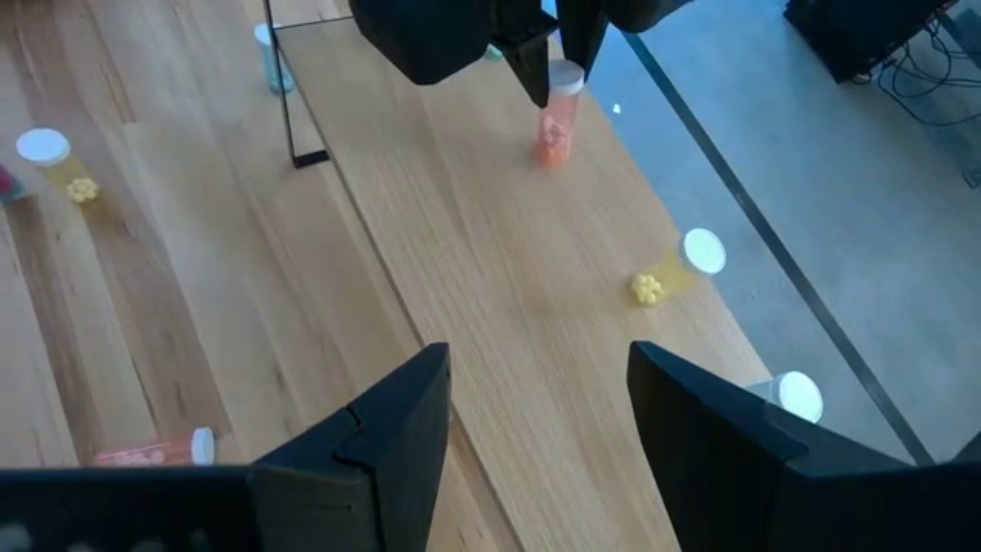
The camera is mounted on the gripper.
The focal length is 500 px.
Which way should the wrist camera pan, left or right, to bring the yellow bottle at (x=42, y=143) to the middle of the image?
Left

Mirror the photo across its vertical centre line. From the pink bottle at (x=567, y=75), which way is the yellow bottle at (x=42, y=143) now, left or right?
Right

